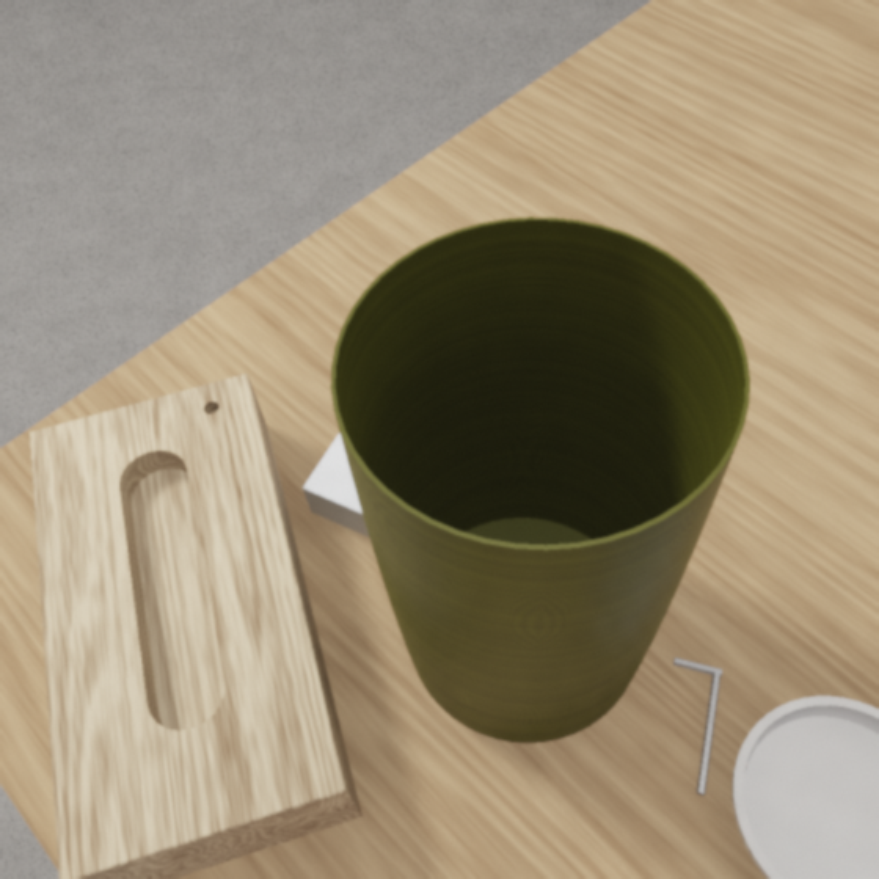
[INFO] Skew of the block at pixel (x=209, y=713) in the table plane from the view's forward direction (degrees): 12
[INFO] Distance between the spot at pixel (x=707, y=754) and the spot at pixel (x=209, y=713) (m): 0.174
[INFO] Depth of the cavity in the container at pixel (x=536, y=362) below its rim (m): 0.159
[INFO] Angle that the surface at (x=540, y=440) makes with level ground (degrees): 88
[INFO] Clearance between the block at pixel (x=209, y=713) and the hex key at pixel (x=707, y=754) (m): 0.115
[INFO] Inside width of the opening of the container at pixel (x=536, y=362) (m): 0.096
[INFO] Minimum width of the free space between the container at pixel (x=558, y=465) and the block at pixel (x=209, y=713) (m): 0.030
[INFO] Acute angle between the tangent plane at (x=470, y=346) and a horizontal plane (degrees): 89
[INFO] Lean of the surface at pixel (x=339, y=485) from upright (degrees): 90
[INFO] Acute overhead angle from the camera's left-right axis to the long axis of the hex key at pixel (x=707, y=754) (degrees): 74
